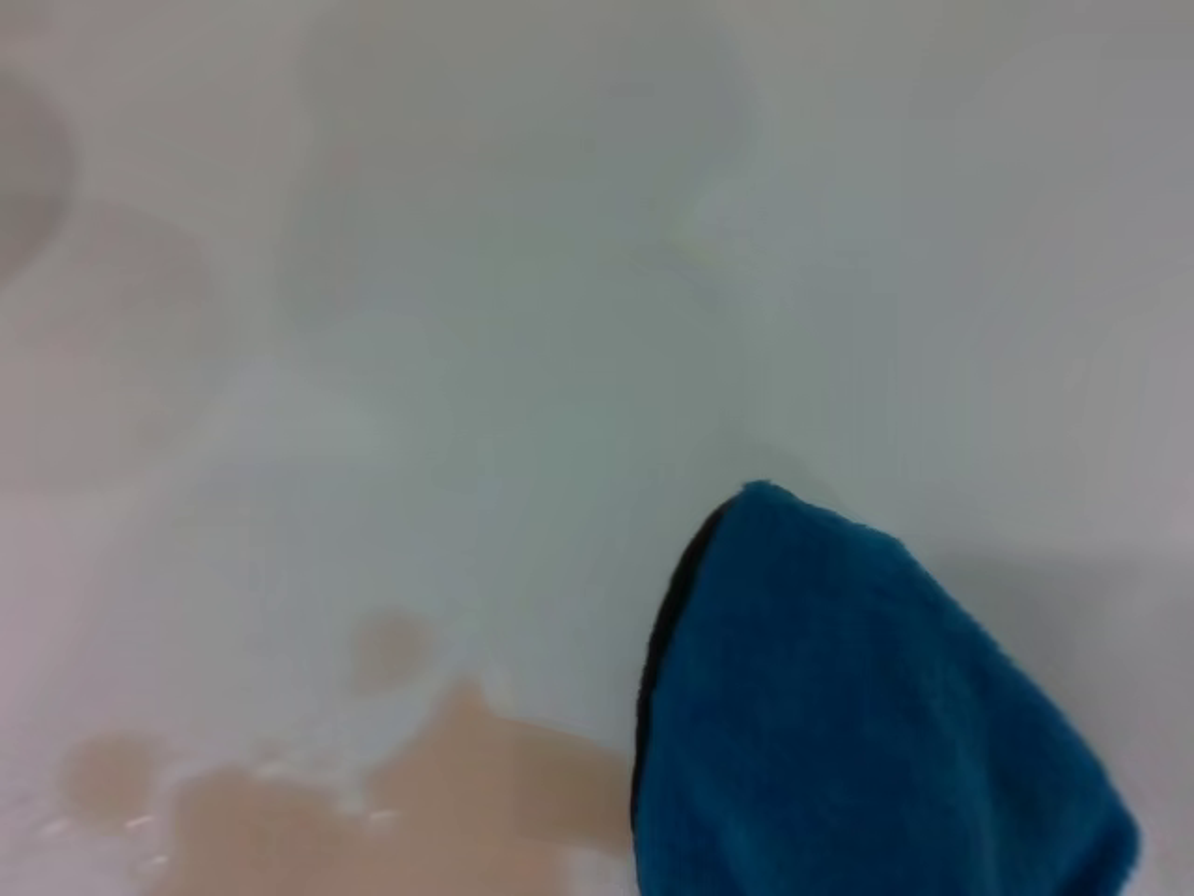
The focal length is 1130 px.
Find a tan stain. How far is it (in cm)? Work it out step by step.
Position in the image: (392, 643)
Edge pixels: (390, 609), (390, 689)
Size in pixels = 689 − 609 = 80 px
Real size ≈ 1.6 cm
Distance from the camera = focal length × real size ÷ size in pixels = 1130 × 1.6 ÷ 80 = 22.6 cm
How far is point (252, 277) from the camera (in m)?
0.24
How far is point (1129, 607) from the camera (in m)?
0.26
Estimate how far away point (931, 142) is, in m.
0.27
